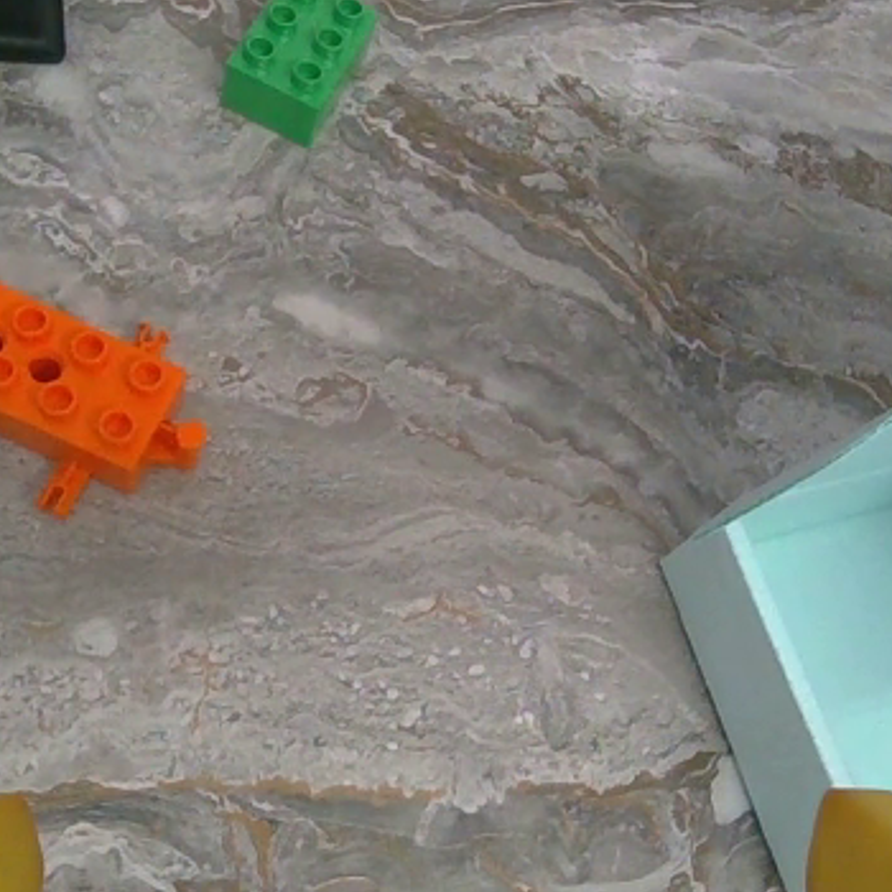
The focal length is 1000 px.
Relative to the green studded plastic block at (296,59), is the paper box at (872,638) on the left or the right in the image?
right
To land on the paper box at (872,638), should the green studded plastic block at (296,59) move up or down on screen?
down
